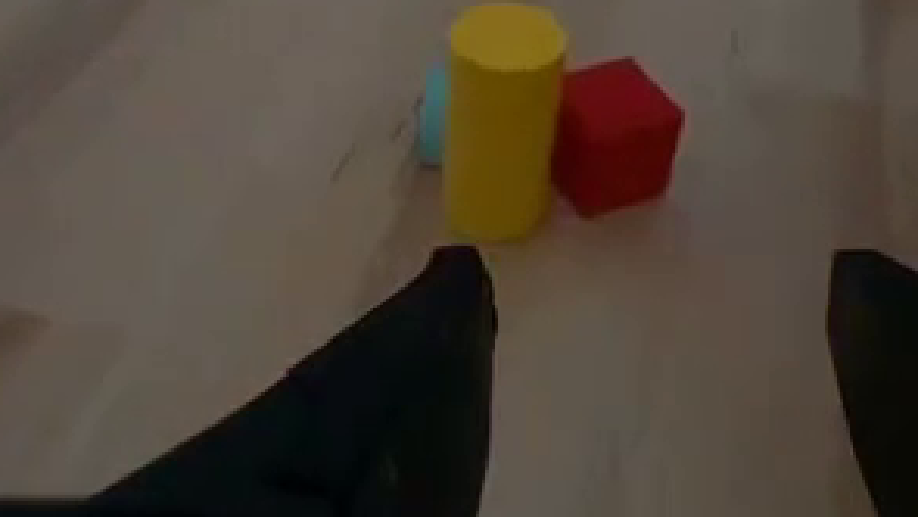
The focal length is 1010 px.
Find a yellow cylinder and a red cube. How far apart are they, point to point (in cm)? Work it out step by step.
Yellow cylinder: pixel (502, 119), depth ≈ 24.7 cm
Red cube: pixel (617, 135), depth ≈ 26.9 cm
Gap in the image plane ≈ 2.9 cm
Depth gap = 26.9 - 24.7 = 2.2 cm
Straight-line distance = sqrt(gap in the image plane^2 + depth gap^2) = sqrt(2.9^2 + 2.2^2) = 3.6 cm
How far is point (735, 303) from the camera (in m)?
0.268
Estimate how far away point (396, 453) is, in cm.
6.8
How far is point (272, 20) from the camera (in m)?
0.339
